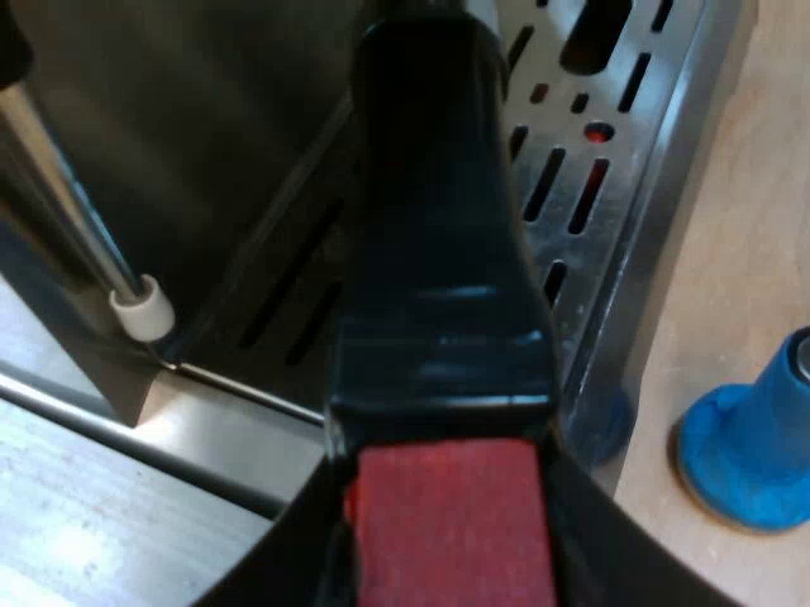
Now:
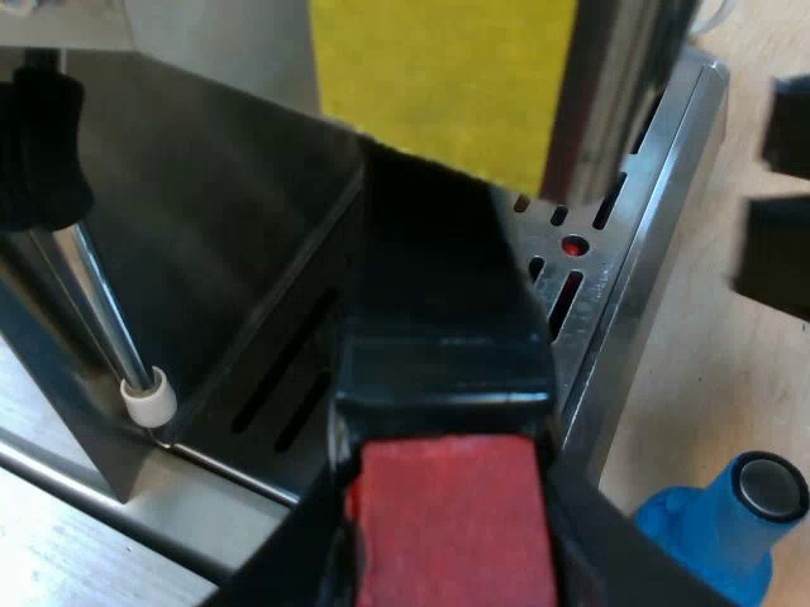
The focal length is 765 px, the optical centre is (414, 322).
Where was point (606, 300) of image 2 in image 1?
[636, 191]
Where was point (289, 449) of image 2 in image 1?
[301, 362]
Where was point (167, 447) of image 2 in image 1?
[174, 367]
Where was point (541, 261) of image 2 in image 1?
[562, 151]
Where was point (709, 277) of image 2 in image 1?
[750, 170]
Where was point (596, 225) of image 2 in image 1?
[622, 108]
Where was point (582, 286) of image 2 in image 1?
[609, 174]
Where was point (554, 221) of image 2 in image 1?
[575, 109]
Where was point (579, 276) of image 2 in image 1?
[605, 163]
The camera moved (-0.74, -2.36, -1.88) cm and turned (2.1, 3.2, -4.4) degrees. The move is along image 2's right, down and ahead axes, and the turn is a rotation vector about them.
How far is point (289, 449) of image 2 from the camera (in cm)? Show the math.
Same point in image 1: (301, 362)
Lens distortion: small
With the camera's turn undone = (301, 362) rotated by (-2.1, -3.2, 4.4) degrees = (253, 380)
Disparity in y = 380 − 449 = -69 px
Pixels from centre = 380 − 322 = 58 px
Depth = (focal length × move down − pixels from centre × move ahead) ÷ disparity = (765 × (-2.36) − 58 × (-1.88)) ÷ (-69) = (-1805.4 − (-109.04)) ÷ (-69) = -1696.36 ÷ (-69) = 24.6 cm
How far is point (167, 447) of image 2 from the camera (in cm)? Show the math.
Same point in image 1: (174, 367)
Lens distortion: small
With the camera's turn undone = (174, 367) rotated by (-2.1, -3.2, 4.4) degrees = (122, 376)
Disparity in y = 376 − 447 = -71 px
Pixels from centre = 376 − 322 = 54 px
Depth = (focal length × move down − pixels from centre × move ahead) ÷ disparity = (765 × (-2.36) − 54 × (-1.88)) ÷ (-71) = (-1805.4 − (-101.52)) ÷ (-71) = -1703.88 ÷ (-71) = 24.0 cm
